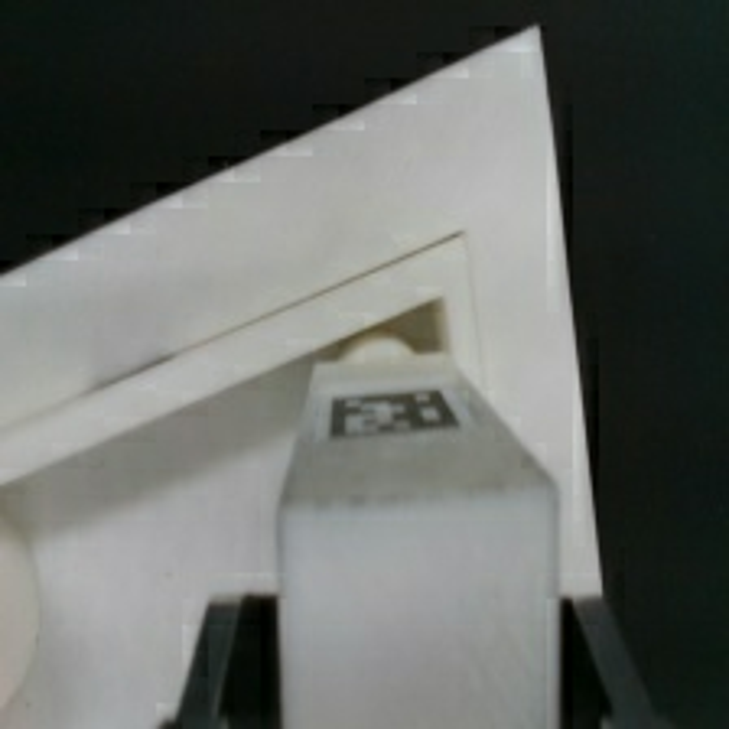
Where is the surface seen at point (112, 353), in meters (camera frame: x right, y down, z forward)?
(-0.062, -0.001, 0.124)

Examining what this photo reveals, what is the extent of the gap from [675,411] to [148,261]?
138mm

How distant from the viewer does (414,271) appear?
11.5 cm

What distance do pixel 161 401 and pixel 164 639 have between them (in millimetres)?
57

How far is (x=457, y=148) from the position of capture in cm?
11.2

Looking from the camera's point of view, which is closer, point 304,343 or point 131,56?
point 304,343

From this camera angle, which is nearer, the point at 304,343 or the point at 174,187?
the point at 304,343

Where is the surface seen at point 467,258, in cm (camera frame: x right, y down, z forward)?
(2.2, -1.2, 11.4)

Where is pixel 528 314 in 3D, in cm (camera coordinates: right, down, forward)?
(3.5, -0.6, 11.4)

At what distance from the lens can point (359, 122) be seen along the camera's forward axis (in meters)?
0.113

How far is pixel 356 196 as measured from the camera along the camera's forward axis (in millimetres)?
115

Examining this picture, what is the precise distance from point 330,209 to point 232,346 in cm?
2.9

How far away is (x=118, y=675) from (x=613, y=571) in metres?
0.150

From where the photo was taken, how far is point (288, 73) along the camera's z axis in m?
0.141

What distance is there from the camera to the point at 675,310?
5.43 inches

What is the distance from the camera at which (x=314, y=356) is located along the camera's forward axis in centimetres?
14.4

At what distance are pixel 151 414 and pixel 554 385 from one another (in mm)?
94

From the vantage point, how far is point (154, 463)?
0.502ft

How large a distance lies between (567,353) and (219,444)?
96mm

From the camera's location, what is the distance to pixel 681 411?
0.460 feet

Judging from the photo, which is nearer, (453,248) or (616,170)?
(453,248)
